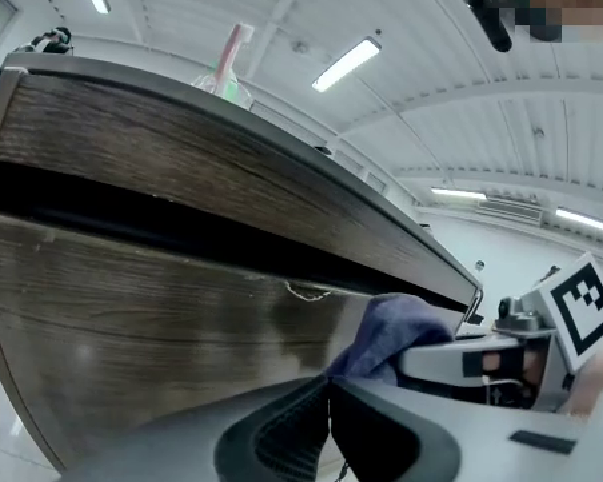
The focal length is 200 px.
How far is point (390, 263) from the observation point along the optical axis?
0.669 ft

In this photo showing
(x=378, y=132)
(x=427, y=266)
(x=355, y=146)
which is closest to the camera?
(x=427, y=266)

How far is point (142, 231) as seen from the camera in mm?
111

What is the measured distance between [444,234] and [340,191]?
5.07 meters

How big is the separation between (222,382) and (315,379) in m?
0.11

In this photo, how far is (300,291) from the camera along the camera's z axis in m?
0.16

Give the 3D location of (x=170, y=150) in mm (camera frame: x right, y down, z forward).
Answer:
(-72, -52, 102)

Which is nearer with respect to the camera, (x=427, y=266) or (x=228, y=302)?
(x=228, y=302)

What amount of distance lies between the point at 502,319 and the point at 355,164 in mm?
4582

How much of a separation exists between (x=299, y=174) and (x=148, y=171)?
0.299 ft

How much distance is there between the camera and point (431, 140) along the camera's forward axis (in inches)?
111.77

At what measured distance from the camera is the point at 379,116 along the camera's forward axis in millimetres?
2825

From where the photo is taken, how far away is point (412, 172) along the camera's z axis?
397.3 centimetres

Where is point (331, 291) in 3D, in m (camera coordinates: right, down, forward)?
(0.027, 0.046, 0.178)

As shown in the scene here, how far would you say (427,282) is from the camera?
0.25 metres

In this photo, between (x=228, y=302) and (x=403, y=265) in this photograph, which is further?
(x=403, y=265)

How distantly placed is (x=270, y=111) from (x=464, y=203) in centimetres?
441.5

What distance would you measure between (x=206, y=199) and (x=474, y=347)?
8.26 inches

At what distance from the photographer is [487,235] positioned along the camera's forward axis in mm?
3213

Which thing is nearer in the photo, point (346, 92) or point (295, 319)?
point (295, 319)

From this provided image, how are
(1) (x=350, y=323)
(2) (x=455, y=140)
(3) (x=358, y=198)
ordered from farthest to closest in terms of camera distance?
(2) (x=455, y=140) > (1) (x=350, y=323) > (3) (x=358, y=198)

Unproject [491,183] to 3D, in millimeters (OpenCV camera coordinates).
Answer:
(3041, -1096, 2503)

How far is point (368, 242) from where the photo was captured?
182 mm
